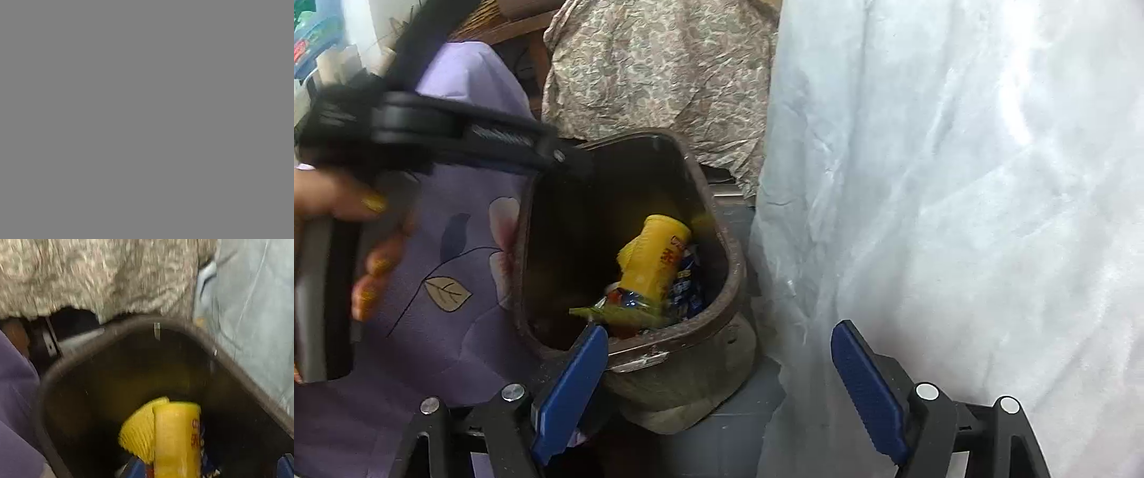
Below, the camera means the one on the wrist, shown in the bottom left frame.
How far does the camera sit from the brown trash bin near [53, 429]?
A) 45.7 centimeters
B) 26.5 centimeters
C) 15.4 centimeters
B
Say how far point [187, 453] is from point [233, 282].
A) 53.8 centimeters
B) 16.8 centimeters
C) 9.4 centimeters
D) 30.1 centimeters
D
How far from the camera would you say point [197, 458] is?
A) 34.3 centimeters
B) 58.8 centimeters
A
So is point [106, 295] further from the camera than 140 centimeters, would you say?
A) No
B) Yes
A
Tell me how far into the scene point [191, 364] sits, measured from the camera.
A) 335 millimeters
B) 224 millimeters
A
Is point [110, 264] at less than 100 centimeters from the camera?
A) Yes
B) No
A
